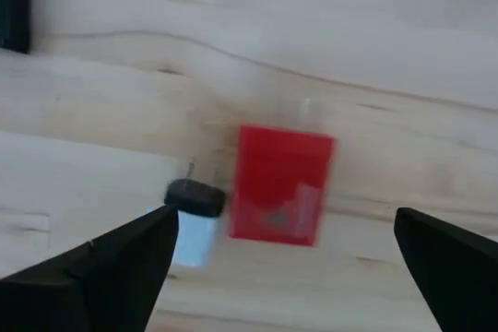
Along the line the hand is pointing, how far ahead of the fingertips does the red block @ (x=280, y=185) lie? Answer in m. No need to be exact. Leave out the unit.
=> 0.03
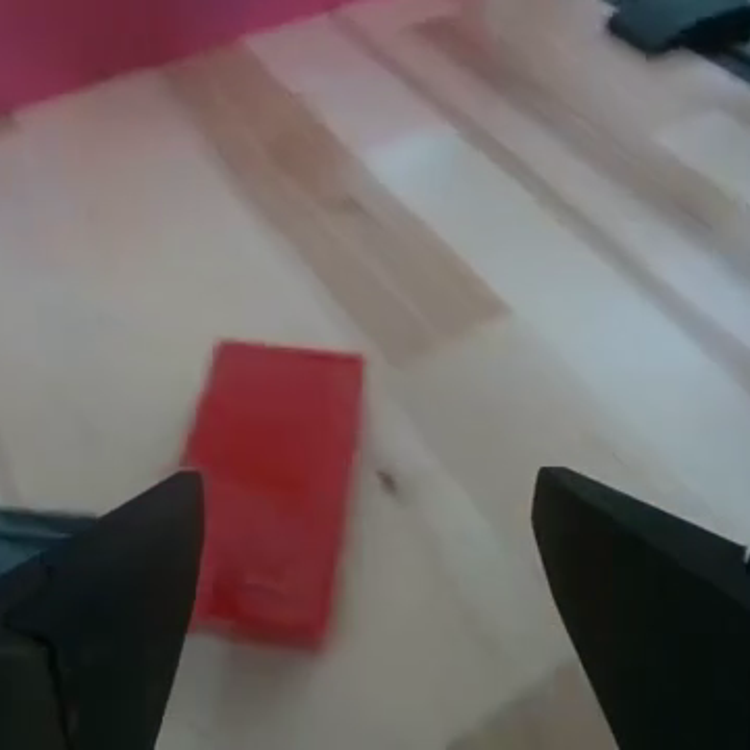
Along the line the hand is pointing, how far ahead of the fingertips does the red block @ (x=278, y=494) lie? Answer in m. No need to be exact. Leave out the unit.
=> 0.02
